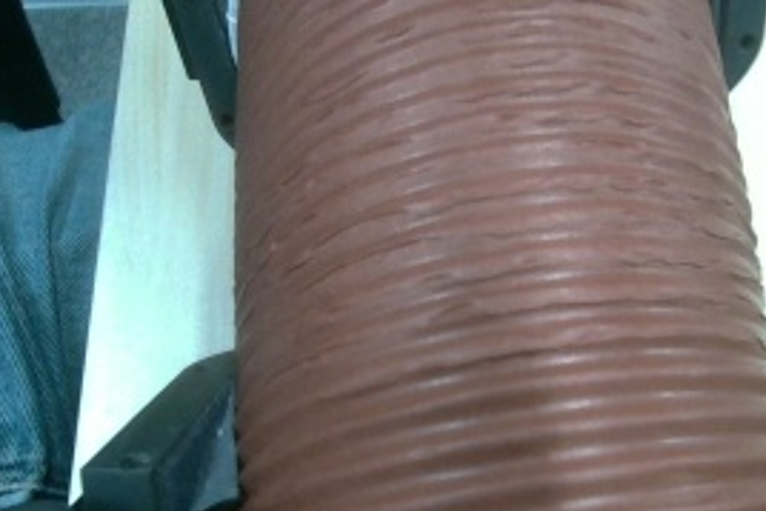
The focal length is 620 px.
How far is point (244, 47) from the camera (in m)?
0.085
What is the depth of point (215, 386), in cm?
7.7
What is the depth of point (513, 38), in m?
0.065
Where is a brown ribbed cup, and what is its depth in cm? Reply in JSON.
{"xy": [515, 449], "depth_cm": 5.5}
